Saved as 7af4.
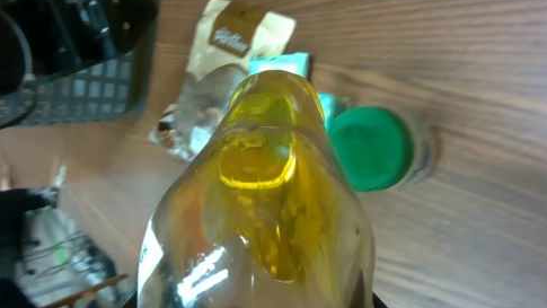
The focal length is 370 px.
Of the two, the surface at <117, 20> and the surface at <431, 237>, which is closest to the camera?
The surface at <117, 20>.
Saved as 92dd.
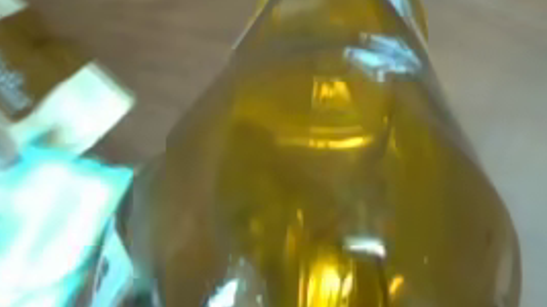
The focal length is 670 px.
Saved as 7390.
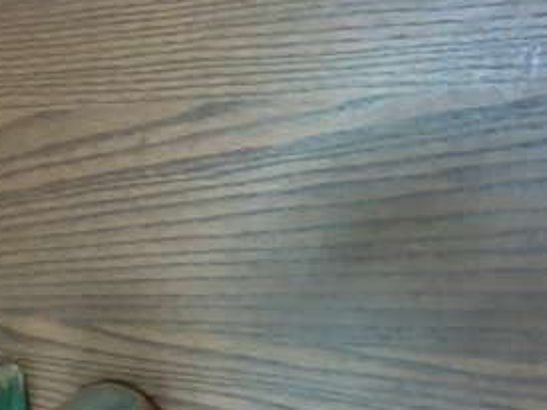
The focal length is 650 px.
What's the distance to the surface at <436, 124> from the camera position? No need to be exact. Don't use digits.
Thirty-one centimetres.
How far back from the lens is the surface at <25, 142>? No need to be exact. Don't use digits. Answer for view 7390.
Thirty-five centimetres.
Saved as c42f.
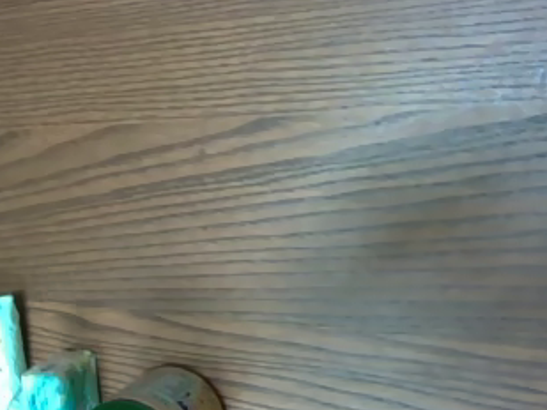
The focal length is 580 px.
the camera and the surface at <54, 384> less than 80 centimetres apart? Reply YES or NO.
YES.
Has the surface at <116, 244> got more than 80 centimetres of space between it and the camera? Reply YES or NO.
NO.
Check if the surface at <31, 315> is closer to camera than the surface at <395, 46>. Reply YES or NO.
NO.
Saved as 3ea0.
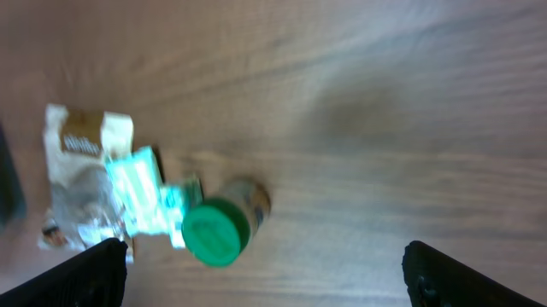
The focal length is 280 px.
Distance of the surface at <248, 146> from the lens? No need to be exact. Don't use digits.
Thirty-two centimetres.
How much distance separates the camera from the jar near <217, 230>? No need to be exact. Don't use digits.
Twenty-six centimetres.
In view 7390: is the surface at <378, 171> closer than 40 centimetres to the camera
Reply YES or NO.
YES.
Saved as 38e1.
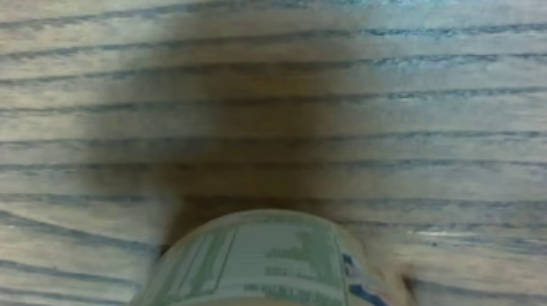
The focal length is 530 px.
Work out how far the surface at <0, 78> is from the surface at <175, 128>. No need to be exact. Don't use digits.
Four centimetres.
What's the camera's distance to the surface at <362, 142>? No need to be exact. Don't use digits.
Twelve centimetres.
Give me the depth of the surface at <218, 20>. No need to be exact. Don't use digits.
Twelve centimetres.
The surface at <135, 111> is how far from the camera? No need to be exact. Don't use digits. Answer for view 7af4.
Sixty-four centimetres.
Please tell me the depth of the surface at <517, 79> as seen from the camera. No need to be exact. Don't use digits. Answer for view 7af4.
Twenty-eight centimetres.
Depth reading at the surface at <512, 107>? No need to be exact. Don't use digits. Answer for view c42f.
Twenty-nine centimetres.
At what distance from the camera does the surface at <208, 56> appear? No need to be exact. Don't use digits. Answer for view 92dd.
Forty-five centimetres.
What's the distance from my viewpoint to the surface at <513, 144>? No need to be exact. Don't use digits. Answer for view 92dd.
Thirty-nine centimetres.
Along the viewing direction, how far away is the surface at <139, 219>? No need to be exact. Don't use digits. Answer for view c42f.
Thirty-six centimetres.
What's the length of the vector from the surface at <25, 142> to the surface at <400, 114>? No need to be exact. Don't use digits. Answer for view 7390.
Twenty centimetres.
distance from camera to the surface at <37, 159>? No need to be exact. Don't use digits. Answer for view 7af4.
Eighty-six centimetres.
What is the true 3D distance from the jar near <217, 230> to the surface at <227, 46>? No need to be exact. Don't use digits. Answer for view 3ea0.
Nineteen centimetres.
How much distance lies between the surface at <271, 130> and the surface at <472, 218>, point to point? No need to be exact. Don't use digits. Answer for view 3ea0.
Twenty-one centimetres.
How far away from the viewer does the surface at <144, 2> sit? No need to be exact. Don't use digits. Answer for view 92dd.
Forty-seven centimetres.
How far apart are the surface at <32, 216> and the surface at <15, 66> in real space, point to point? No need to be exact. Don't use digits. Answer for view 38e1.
Four centimetres.
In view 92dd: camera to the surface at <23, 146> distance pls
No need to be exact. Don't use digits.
Forty-four centimetres.
